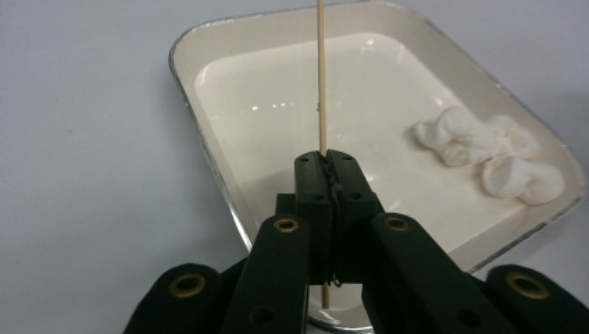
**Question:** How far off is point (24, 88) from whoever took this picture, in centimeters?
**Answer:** 13.8 centimeters

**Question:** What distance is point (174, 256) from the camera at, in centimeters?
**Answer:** 10.6 centimeters

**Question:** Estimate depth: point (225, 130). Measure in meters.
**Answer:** 0.138 meters

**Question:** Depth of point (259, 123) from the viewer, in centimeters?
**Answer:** 14.3 centimeters

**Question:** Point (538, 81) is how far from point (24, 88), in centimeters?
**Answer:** 29.2 centimeters

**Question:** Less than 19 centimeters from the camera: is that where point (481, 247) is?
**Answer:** Yes

